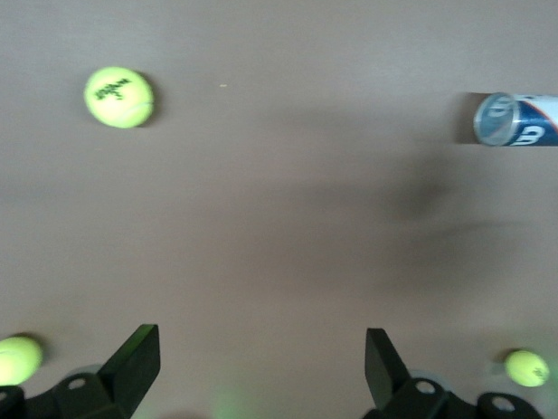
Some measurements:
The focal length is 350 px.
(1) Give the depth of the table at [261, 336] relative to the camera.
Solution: It's 59.9 centimeters away.
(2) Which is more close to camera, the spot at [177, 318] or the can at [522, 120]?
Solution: The can at [522, 120].
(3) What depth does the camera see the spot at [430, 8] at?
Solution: Looks like 46.4 centimeters.
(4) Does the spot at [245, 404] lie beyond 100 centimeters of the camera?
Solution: Nope
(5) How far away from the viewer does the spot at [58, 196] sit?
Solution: Somewhere near 47.0 centimeters.
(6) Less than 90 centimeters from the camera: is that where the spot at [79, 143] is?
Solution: Yep
